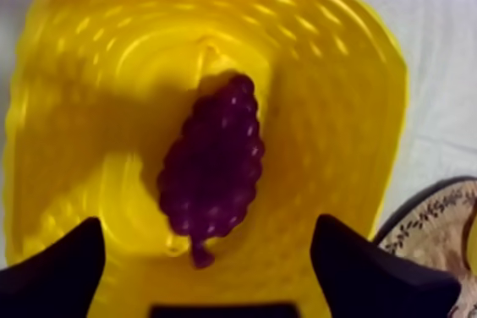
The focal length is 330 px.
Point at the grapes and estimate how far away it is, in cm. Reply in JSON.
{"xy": [212, 173], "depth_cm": 23.4}
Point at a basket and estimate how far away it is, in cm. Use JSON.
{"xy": [69, 101], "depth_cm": 18.5}
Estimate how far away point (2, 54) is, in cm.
22.3
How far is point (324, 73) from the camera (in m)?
0.200
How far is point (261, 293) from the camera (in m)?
0.225
